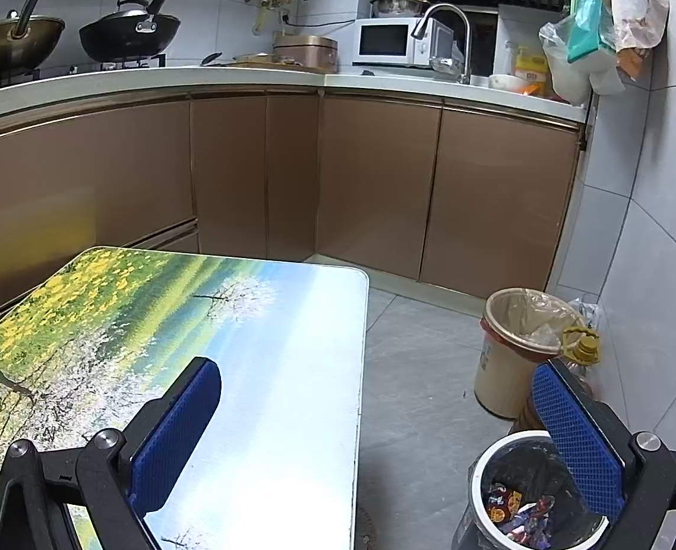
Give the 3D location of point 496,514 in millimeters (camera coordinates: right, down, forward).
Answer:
(258, 418, 487)

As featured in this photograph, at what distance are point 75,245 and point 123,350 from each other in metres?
0.373

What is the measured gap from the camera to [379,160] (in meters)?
1.218

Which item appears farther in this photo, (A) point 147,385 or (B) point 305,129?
(B) point 305,129

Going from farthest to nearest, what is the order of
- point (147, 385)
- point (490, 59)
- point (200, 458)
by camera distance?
point (490, 59), point (147, 385), point (200, 458)

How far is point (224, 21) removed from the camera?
1.304 metres

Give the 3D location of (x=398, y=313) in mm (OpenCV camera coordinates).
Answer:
(218, 138, 1305)

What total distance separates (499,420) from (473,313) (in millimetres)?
493

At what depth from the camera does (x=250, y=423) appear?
32.4 centimetres

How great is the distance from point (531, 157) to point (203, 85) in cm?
94.8

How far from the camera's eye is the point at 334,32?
1.596 metres

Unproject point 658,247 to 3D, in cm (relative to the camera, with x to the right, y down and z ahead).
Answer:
(61.6, -4.5, 50.7)

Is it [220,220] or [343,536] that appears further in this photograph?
[220,220]

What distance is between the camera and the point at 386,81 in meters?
1.082

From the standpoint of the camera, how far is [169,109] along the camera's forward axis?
711mm

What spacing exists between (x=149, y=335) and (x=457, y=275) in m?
1.058

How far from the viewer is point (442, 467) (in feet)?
2.430

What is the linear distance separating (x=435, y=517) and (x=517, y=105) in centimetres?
110.5

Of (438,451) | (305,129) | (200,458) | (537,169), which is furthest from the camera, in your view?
(305,129)

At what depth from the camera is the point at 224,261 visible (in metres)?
0.611

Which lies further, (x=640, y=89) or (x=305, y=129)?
(x=305, y=129)

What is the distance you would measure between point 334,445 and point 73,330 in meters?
0.390

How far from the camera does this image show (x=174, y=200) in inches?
32.23
